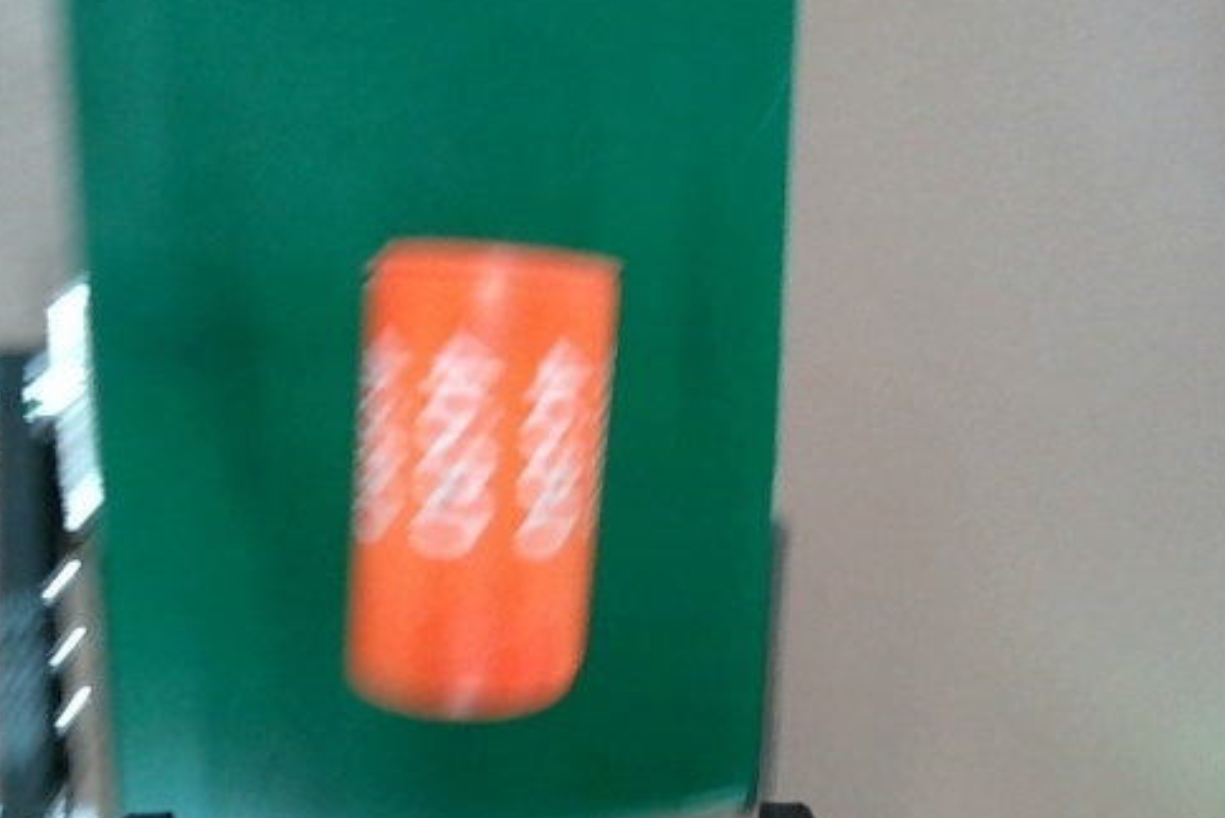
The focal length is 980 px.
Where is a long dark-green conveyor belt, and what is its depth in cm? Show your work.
Pixel: (431, 97)
Endpoints: (94, 359), (778, 359)
Span in the image = 778 - 94 = 684 px
Real span ≈ 14.4 cm
Distance from the camera = focal length * real span / span in the image = 980 * 14.4 / 684 = 20.6 cm
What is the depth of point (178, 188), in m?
0.19
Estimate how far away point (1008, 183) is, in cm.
31.2
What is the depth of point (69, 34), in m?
0.18
